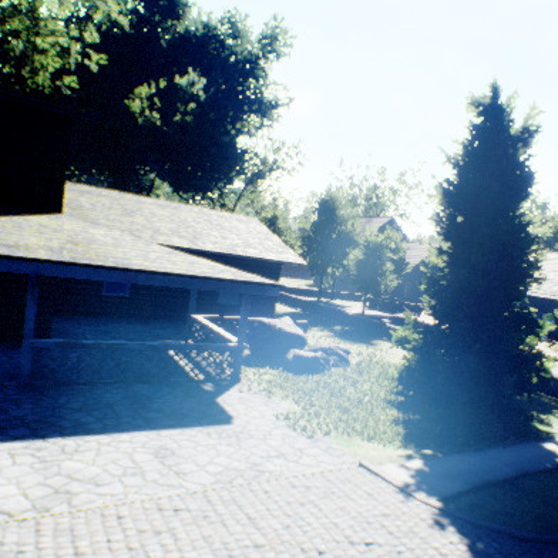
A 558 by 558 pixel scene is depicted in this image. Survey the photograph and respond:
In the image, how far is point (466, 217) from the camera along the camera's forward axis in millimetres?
13561

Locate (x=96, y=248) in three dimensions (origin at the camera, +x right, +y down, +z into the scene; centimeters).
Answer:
(-441, -72, 1204)

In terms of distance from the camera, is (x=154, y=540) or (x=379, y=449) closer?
(x=154, y=540)

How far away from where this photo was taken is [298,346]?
16.3 metres

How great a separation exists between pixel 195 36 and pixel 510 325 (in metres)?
59.3

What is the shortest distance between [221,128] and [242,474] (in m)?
47.7

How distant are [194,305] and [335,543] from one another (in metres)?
12.5

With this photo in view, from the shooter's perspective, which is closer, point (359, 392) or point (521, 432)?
point (521, 432)

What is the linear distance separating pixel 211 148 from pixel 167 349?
44.9 meters

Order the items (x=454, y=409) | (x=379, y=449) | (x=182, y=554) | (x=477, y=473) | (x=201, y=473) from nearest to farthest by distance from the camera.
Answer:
(x=182, y=554)
(x=201, y=473)
(x=477, y=473)
(x=379, y=449)
(x=454, y=409)

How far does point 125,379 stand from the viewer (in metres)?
12.0

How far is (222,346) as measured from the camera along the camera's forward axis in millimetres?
12740

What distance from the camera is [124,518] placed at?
6.23 meters

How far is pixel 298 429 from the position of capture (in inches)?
395

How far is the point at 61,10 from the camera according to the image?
34.8 meters

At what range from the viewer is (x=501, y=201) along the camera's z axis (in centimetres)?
1361

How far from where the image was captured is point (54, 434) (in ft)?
28.5

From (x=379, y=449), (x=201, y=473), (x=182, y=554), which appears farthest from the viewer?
(x=379, y=449)

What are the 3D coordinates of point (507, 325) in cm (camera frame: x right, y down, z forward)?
(690, 139, 1285)

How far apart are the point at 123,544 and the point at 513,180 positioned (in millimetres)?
13113

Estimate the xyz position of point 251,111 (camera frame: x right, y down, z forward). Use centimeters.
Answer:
(-324, -2200, 6261)

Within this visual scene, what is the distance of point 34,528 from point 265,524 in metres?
2.82

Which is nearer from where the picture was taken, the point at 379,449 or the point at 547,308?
the point at 379,449
